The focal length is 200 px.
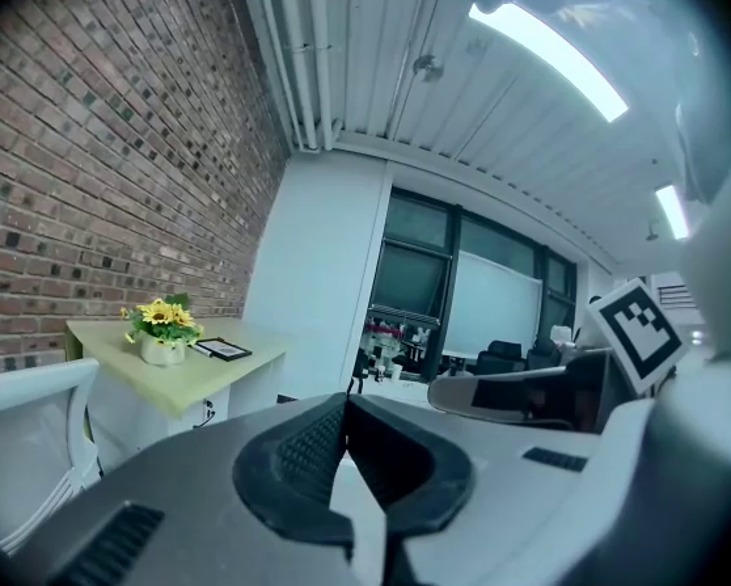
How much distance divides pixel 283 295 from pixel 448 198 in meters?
2.291

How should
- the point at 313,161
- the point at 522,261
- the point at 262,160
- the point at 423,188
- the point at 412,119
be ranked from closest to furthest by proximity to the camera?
the point at 262,160
the point at 412,119
the point at 313,161
the point at 423,188
the point at 522,261

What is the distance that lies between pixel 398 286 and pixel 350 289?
27.62 inches

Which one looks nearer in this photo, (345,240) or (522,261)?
(345,240)

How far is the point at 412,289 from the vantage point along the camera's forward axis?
2.316m

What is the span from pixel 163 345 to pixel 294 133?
222.5cm

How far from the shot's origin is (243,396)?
105.3 cm

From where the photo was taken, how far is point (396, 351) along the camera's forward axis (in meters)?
2.214

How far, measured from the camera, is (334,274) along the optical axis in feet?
5.963

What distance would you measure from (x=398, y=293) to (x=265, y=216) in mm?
1647

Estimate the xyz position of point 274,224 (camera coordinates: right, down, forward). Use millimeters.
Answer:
(-888, -684, 1774)

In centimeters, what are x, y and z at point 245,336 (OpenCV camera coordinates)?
(-66.0, 24.1, 96.2)

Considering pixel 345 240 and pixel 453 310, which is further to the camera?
pixel 453 310

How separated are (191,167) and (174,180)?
5.39 inches

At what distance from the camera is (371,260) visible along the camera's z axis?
1888 millimetres

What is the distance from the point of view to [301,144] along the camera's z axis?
1.691 metres

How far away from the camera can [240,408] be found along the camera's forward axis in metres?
1.041

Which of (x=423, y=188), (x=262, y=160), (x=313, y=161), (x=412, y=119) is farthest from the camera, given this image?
(x=423, y=188)

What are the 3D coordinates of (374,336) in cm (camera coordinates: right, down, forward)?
(9.9, 48.3, 218.3)

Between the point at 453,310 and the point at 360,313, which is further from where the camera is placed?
the point at 453,310

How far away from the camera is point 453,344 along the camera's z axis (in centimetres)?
228.9

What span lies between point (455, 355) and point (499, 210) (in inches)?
76.67

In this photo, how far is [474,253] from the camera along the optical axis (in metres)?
2.483
